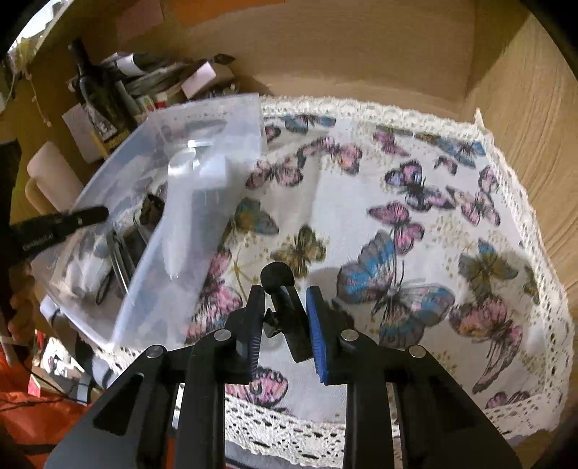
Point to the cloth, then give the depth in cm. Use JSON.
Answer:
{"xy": [415, 217], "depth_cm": 18.1}

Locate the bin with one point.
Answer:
(202,152)

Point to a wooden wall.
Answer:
(524,126)

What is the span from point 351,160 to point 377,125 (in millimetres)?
100

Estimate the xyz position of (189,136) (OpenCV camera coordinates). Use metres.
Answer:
(-0.130, -0.142, 0.266)

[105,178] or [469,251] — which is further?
[105,178]

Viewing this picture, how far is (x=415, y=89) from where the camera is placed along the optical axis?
0.890 ft

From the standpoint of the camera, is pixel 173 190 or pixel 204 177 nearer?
pixel 204 177

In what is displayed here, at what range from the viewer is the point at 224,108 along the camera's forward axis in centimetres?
22.1

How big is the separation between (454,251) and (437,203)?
5.7 cm

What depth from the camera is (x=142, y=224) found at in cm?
20.2

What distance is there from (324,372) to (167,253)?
0.350 feet

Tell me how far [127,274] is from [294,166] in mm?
208

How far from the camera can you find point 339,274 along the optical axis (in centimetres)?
16.2

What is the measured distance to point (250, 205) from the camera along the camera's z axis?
0.212m

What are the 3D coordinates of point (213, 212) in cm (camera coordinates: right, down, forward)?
(-5.7, -2.2, 17.4)

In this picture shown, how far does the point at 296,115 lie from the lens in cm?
28.9

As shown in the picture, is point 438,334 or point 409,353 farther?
point 438,334

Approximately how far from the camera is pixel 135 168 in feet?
0.798

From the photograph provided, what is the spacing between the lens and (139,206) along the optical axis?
0.239 meters
